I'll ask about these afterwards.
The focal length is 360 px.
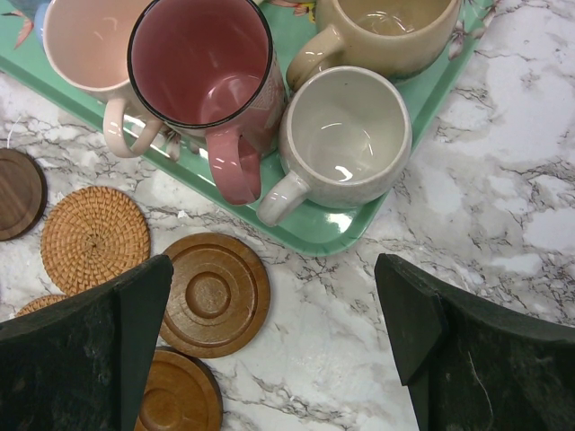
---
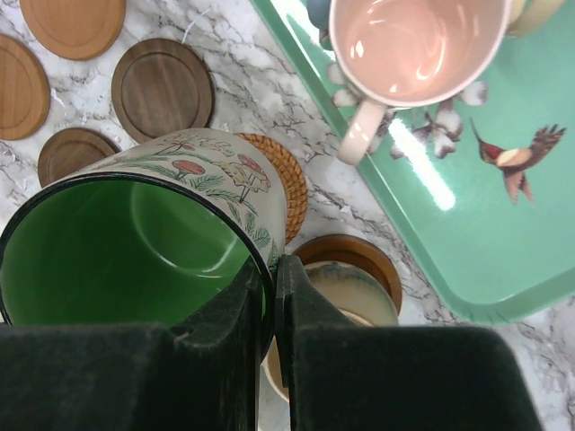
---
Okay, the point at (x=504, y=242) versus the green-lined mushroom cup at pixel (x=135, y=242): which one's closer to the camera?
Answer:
The green-lined mushroom cup at pixel (x=135, y=242).
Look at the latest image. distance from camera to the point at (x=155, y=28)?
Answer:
~0.284 metres.
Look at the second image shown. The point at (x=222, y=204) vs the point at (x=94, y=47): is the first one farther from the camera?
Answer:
No.
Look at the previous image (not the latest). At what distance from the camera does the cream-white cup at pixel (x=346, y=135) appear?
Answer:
~0.304 metres.
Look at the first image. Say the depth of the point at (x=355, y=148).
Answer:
~0.302 metres.
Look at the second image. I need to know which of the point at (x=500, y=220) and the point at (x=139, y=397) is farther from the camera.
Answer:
The point at (x=500, y=220).
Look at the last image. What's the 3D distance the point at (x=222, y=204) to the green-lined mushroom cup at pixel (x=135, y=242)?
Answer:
~0.086 metres.
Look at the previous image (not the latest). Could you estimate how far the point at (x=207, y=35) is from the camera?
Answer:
~0.239 metres.
